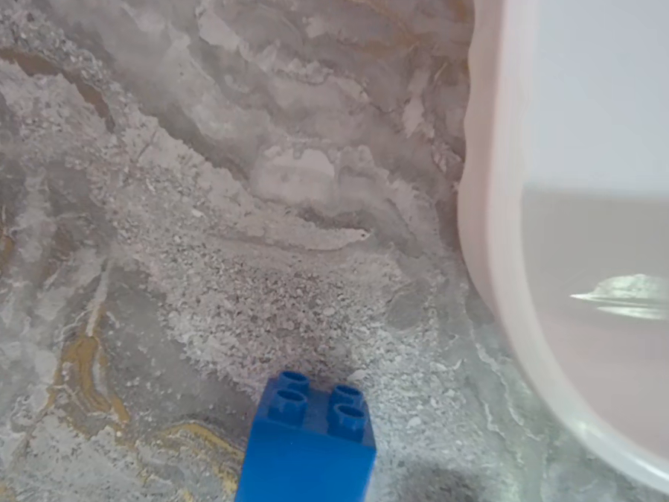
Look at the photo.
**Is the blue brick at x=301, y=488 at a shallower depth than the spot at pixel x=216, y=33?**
yes

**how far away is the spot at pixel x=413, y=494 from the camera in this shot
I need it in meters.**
0.153

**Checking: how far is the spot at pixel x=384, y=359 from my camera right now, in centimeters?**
15.1

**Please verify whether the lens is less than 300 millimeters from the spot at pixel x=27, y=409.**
yes

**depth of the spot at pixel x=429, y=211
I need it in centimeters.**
14.8

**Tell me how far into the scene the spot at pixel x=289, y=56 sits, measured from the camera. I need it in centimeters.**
14.6

